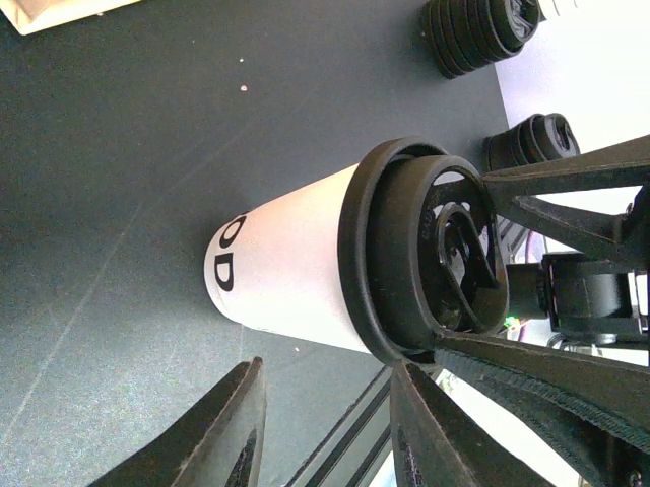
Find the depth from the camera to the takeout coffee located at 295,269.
about 15 centimetres
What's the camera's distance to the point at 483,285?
about 16 centimetres
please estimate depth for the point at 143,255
about 19 centimetres
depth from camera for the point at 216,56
about 23 centimetres
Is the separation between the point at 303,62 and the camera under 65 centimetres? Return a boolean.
true
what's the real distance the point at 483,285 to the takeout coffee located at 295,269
about 8 centimetres
